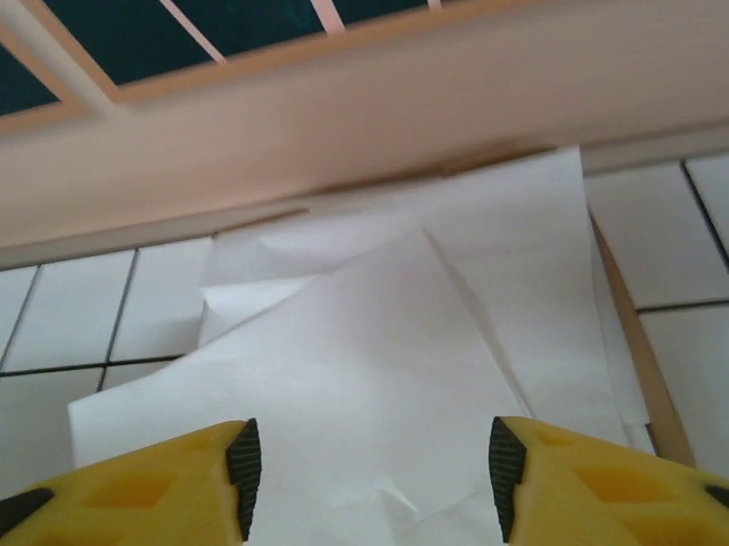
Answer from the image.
Q1. Quick check: how far is the surface at x=504, y=488 from the surface at x=468, y=323? A rough figure will do. Use a full sentence.
A1. The vector from the surface at x=504, y=488 to the surface at x=468, y=323 has a length of 14 cm.

Q2. which one is more distant the surface at x=494, y=353 or the surface at x=721, y=204
Use a full sentence.
A2. For the surface at x=494, y=353 versus the surface at x=721, y=204, the deeper object is the surface at x=721, y=204.

Q3. Measure the surface at x=721, y=204 to the surface at x=494, y=353, straight line. A rough figure will do. Use a full sentence.
A3. As the crow flies, the surface at x=721, y=204 to the surface at x=494, y=353 is 17 cm.

